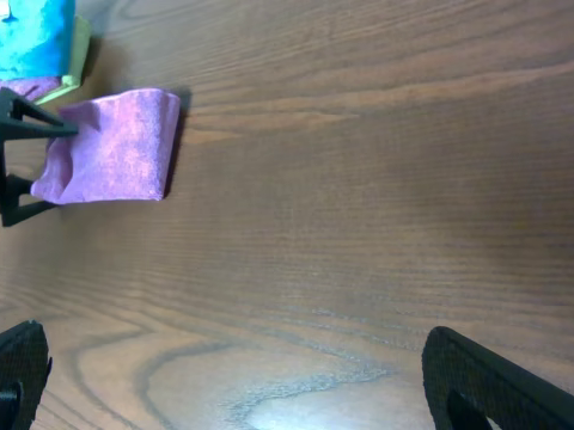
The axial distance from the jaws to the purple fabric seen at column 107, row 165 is 11.8 inches.
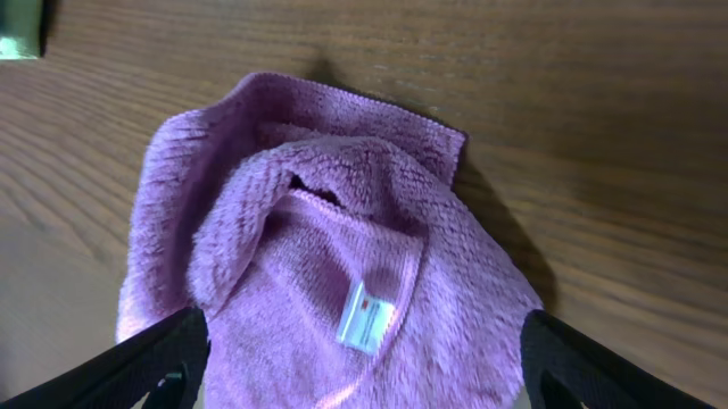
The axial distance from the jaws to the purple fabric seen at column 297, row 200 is 2.2 inches.
